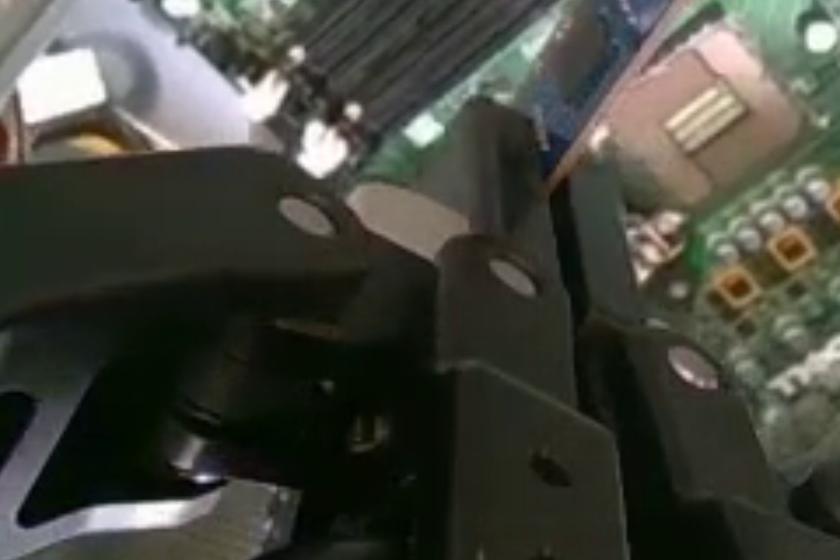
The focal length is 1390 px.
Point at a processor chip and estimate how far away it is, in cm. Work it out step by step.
Location: (701, 120)
Opposite edges: (635, 173), (767, 70)
Size in pixels = √((767 − 635)² + (173 − 70)²) = 167 px
Actual size ≈ 4.3 cm
Depth = focal length × actual size / size in pixels = 1390 × 4.3 / 167 = 35.8 cm
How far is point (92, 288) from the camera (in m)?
0.090
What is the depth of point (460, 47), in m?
0.345
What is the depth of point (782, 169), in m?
0.366
